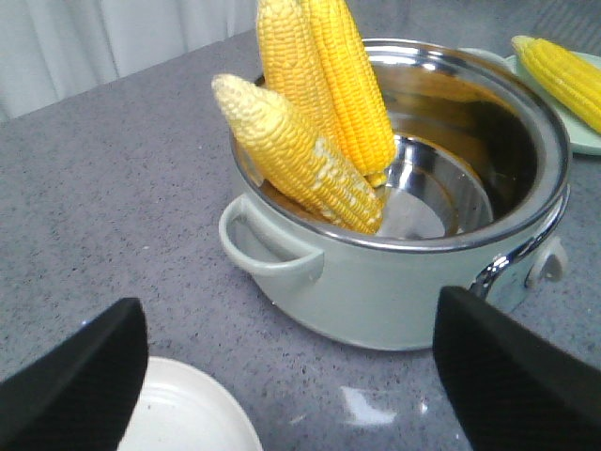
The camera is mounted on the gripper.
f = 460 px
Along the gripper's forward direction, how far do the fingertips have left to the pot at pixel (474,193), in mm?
261 mm in the pointing direction.
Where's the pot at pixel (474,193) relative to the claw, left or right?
The answer is right.
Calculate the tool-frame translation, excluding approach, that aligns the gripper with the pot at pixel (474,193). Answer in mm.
Move the gripper 158 mm right and 62 mm down.
